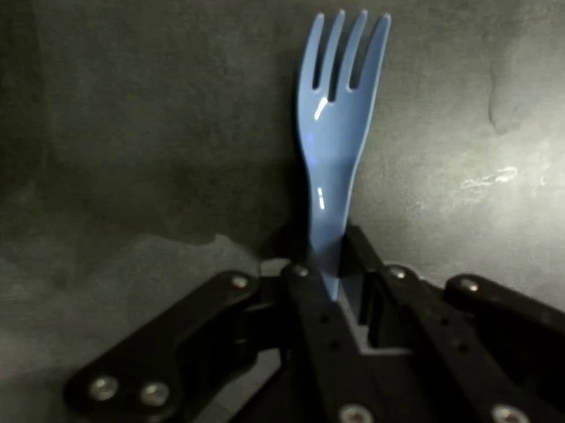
Question: The fork at [334, 155] is how far from the surface at [8, 22]?
Answer: That's roughly 11.3 centimetres.

Question: what is distance of the fork at [334, 155] to the camera
Answer: I'd say 15.3 centimetres.

Question: Is the surface at [160, 21] nearer than 18 centimetres to the camera or not? (yes/no)
Answer: yes

Question: From the camera, how far is the surface at [95, 154]?
Answer: That's 14.8 centimetres.

Question: Which is the closer of the two, the surface at [8, 22] or the surface at [136, 232]?
Answer: the surface at [8, 22]

